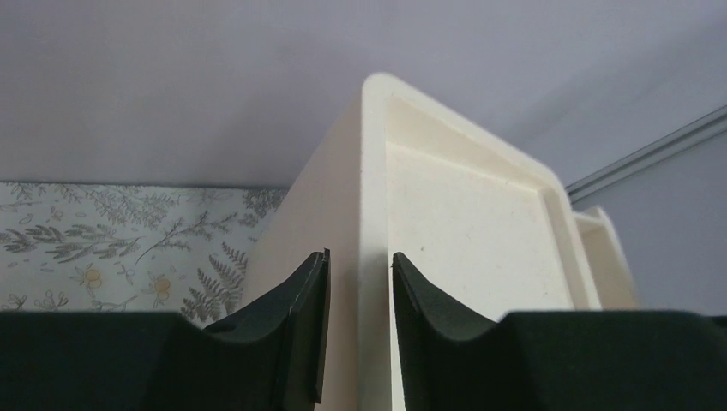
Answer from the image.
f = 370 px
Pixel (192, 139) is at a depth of 13.2 inches.
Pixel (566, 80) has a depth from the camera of 15.2 inches.
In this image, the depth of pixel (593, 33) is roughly 12.8 inches.
